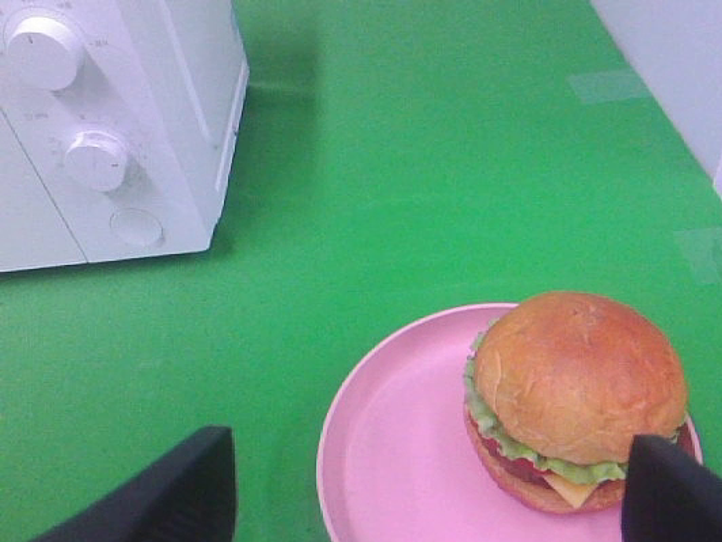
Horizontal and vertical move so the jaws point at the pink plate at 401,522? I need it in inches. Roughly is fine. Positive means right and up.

[-1, -7]

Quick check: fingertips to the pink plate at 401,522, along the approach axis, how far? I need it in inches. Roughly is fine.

8

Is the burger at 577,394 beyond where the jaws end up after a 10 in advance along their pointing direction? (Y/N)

N

